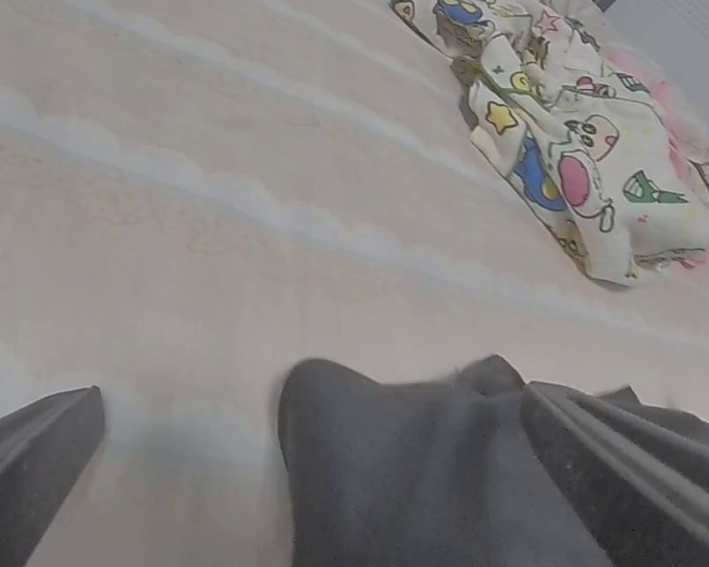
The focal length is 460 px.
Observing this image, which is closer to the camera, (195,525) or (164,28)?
(195,525)

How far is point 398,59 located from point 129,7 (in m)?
0.18

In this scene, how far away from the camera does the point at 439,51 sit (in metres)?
0.35

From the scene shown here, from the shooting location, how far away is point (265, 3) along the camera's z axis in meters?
0.22

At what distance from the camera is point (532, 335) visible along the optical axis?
0.21 metres

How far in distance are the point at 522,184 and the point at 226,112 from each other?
197mm

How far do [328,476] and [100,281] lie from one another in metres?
0.08

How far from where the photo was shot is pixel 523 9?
0.35m

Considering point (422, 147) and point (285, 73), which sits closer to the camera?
point (285, 73)

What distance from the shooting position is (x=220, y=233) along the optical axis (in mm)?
140

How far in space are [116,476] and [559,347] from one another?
201mm

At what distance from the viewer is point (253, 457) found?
0.382 ft

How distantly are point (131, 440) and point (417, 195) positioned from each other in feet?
0.53

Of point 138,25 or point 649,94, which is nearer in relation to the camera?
point 138,25

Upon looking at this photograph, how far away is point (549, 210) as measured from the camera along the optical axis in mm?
280

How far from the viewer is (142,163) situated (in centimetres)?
13.3

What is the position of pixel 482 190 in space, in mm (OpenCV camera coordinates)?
(74, -51, 256)

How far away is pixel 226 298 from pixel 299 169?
68mm

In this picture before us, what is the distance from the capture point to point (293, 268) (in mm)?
151

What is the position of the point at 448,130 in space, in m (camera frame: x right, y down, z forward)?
(0.060, -0.093, 0.271)

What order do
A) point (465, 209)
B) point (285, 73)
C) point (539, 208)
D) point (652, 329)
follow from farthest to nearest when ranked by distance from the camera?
point (652, 329), point (539, 208), point (465, 209), point (285, 73)

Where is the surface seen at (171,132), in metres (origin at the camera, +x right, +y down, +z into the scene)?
(-0.064, -0.051, 0.145)

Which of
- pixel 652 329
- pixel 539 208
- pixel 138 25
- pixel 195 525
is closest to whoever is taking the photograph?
pixel 195 525
